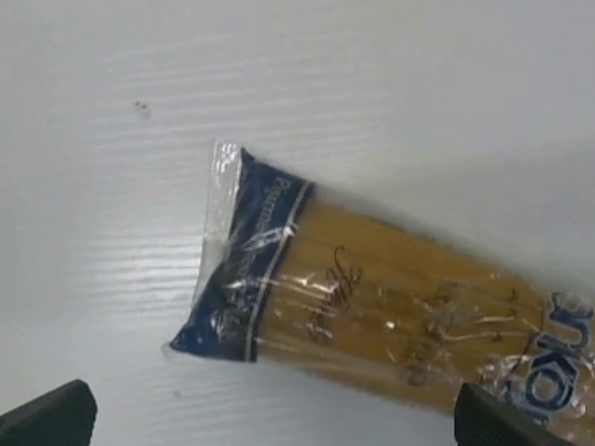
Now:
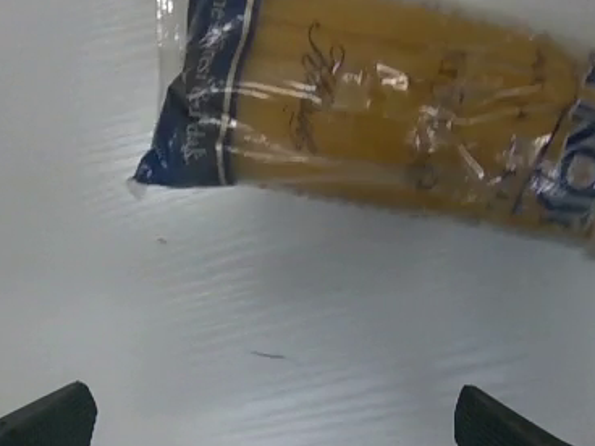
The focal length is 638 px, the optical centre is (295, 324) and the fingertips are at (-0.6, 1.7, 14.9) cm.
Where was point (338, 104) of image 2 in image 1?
[352, 310]
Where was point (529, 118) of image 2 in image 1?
[504, 341]
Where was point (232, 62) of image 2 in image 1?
[269, 265]
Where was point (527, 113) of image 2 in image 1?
[502, 336]
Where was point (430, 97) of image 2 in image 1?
[427, 315]
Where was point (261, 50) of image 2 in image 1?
[294, 259]
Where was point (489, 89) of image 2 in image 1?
[473, 315]
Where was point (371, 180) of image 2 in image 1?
[370, 373]
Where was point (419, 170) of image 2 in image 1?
[412, 370]
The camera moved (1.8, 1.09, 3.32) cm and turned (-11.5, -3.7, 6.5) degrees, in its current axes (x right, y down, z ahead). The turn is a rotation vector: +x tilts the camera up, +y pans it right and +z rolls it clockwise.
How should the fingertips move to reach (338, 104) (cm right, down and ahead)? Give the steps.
Same point in image 1: (352, 310)
Lens distortion: small
Without the rotation = (352, 310) rotated by (11.5, 3.7, -6.5) degrees = (386, 170)
Shift in y = 170 - 104 = 66 px
Pixels from centre = 170 - 324 = -154 px
Depth = (focal length * move down - pixels from centre * move ahead) / shift = (638 * 1.09 - (-154) * 3.32) / 66 = (695.42 - (-511.28)) / 66 = 1206.7 / 66 = 18.3 cm
Right of the camera = (x - centre x) * depth / focal length = (338 - 295) * 18.3 / 638 = 1.2 cm
Down from the camera = (y - centre y) * depth / focal length = (104 - 324) * 18.3 / 638 = -6.3 cm
From the fingertips = (right, down, depth) - fingertips = (1.2, -6.3, 18.3) - (-0.6, 1.7, 14.9) = (1.8, -8.0, 3.4) cm
Between the fingers? no
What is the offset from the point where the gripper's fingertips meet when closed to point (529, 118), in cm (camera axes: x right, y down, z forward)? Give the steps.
Same point in image 1: (504, 341)
Lens distortion: small
Without the rotation = (504, 341) rotated by (11.5, 3.7, -6.5) degrees = (548, 183)
Shift in y = 183 - 118 = 65 px
Pixels from centre = 183 - 324 = -141 px
Depth = (focal length * move down - pixels from centre * move ahead) / shift = (638 * 1.09 - (-141) * 3.32) / 65 = (695.42 - (-468.12)) / 65 = 1163.54 / 65 = 17.9 cm
Right of the camera = (x - centre x) * depth / focal length = (529 - 295) * 17.9 / 638 = 6.6 cm
Down from the camera = (y - centre y) * depth / focal length = (118 - 324) * 17.9 / 638 = -5.8 cm
From the fingertips = (right, down, depth) - fingertips = (6.6, -5.8, 17.9) - (-0.6, 1.7, 14.9) = (7.2, -7.5, 3.0) cm
Between the fingers? no
